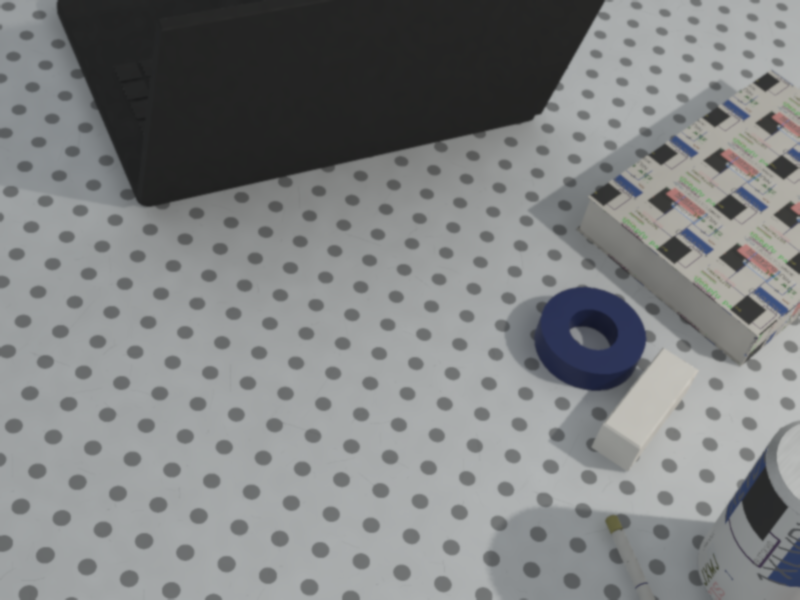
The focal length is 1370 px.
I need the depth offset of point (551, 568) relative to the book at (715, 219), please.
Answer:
-14.1 cm.
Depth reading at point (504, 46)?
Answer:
89.0 cm.
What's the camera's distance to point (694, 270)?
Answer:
89.4 cm.
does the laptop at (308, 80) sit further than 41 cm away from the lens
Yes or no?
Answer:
Yes.
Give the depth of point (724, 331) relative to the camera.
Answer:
89.2 cm.
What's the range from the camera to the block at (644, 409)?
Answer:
82.7 cm.
